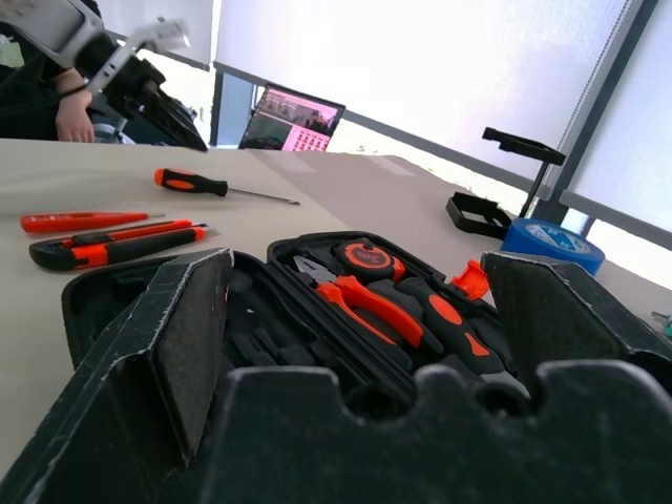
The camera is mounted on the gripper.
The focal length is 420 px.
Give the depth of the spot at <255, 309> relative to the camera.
29.2 centimetres
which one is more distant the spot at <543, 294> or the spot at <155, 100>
the spot at <155, 100>
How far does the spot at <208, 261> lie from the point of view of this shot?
8.4 centimetres
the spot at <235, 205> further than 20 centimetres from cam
yes
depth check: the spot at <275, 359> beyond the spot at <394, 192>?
no
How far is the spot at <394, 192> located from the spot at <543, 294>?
62.8 centimetres
